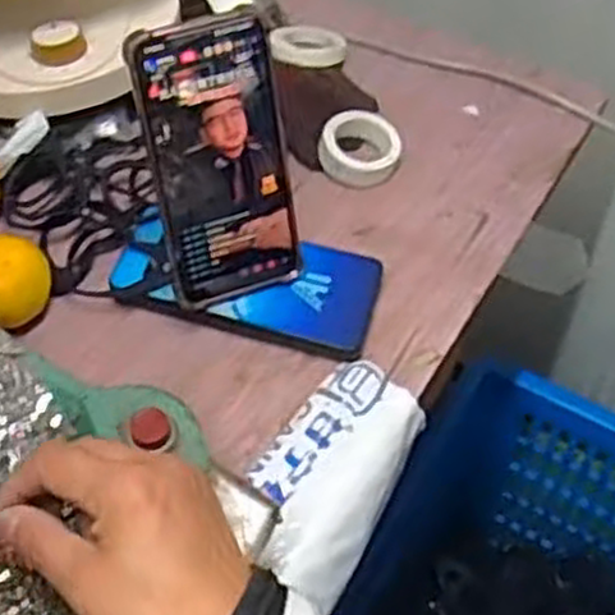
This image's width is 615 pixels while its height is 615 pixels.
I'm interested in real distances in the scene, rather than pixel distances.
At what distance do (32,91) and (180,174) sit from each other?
16.5 cm

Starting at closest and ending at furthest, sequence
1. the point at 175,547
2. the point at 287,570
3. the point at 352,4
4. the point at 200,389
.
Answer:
the point at 175,547
the point at 287,570
the point at 200,389
the point at 352,4

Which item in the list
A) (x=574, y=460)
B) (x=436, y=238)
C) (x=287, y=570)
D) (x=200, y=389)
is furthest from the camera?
(x=574, y=460)

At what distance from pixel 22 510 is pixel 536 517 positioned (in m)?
0.871

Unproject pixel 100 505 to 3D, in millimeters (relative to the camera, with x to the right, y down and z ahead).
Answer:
(-82, 78, 375)

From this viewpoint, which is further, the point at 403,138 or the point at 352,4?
the point at 352,4

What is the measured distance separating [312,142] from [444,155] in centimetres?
9.3

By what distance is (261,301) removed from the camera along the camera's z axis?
578 mm

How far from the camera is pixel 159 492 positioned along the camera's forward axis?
37.5 cm

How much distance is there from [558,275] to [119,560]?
365mm

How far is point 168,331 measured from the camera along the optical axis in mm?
584

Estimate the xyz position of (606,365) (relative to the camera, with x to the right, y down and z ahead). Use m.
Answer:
(0.384, 0.071, 1.310)

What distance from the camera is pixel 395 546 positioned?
1016mm

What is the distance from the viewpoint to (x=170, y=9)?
0.687 m

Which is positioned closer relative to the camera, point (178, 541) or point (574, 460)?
point (178, 541)

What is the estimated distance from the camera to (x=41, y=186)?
2.110 ft

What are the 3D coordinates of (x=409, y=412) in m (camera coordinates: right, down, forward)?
(0.056, 0.059, 0.562)

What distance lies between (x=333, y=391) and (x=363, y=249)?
11.4 centimetres

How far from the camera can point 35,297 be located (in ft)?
1.857

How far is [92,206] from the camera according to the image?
62.3cm

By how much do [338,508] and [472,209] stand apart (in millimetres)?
235

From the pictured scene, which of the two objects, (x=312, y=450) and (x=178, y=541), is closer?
(x=178, y=541)

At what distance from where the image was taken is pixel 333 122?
64.6 centimetres
